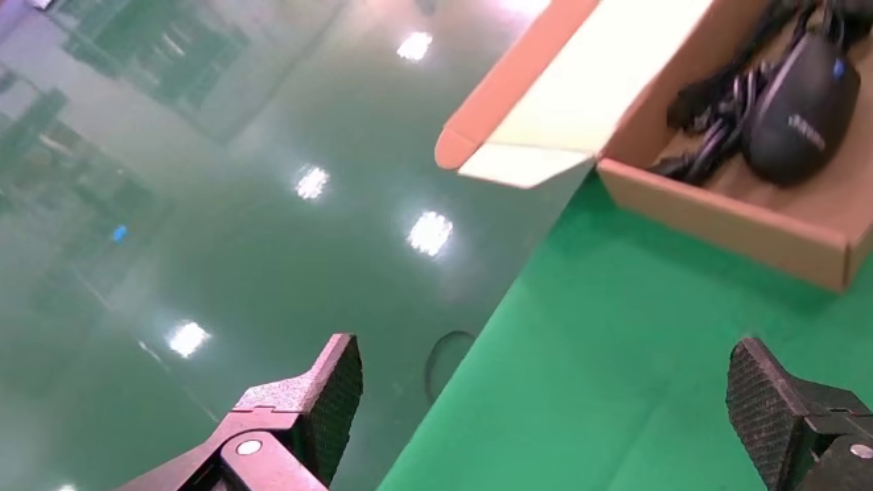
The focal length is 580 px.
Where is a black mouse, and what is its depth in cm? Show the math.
Position in the image: (798, 122)
Edge pixels: (766, 90), (843, 139)
Size in pixels = sqrt((843 - 766)**2 + (139 - 90)**2) = 91 px
Actual size ~ 6.1 cm
Depth = focal length * actual size / size in pixels = 580 * 6.1 / 91 = 38.9 cm
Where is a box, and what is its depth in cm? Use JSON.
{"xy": [564, 108], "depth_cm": 50.9}
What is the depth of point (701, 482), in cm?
35.0
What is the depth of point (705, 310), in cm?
39.0
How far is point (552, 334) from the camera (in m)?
0.44
